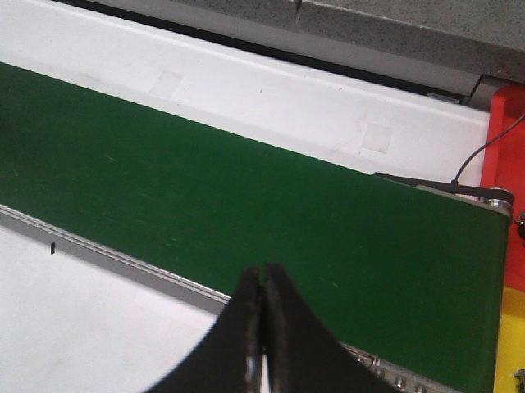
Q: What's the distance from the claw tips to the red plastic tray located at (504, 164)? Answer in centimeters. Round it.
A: About 42cm.
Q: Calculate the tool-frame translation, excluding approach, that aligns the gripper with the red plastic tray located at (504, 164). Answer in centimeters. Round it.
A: 26cm right, then 6cm down.
